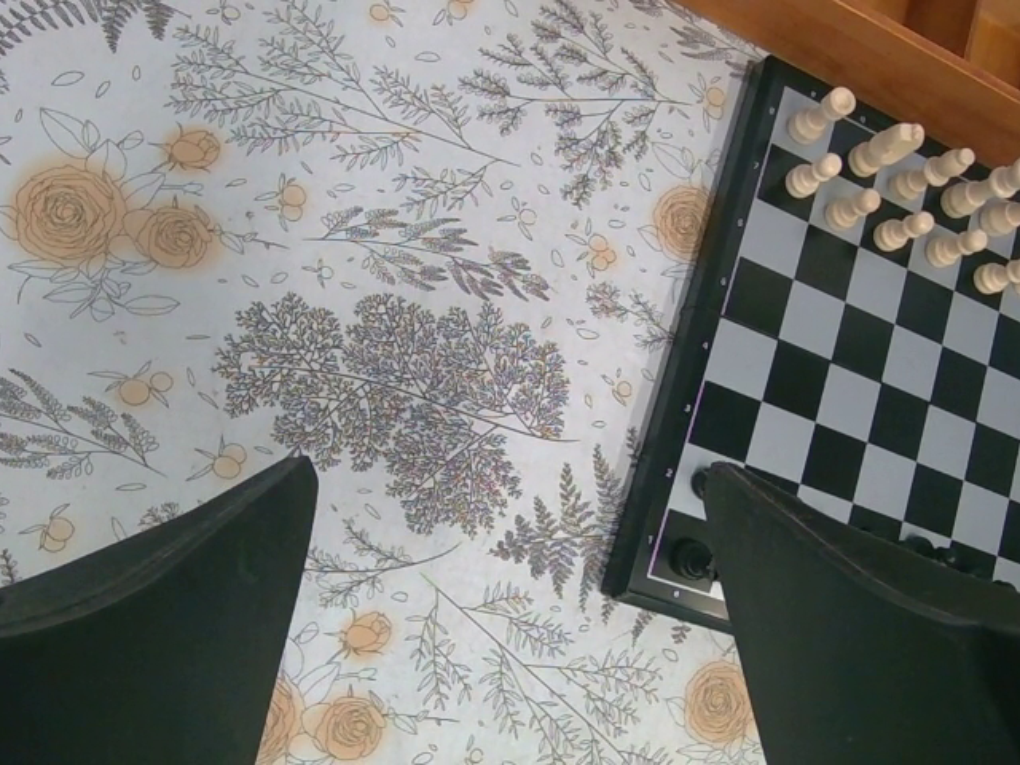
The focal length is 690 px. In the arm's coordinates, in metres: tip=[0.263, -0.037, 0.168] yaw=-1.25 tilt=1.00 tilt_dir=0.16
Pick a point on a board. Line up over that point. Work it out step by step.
Board: pixel (906, 394)
Going straight down, the gripper lands at: (428, 471)
Gap right in the picture ≈ 0.243 m
Gap up in the picture ≈ 0.038 m
Picture right, in the arm's axes = (cos(yaw), sin(yaw)) = (cos(-1.25), sin(-1.25)) = (0.315, -0.949)
Picture up, in the arm's axes = (-sin(yaw), cos(yaw)) = (0.949, 0.315)
Move = gap right × picture right + gap up × picture up = 0.243 × (0.315, -0.949) + 0.038 × (0.949, 0.315) = (0.113, -0.219) m
Goal = tip + move = (0.263, -0.037) + (0.113, -0.219) = (0.376, -0.256) m
Distance to move = √(0.113² + (-0.219)²) = 0.246 m
Lined up before the move (within 0.02 m)? 0.246 ≥ 0.02, so no
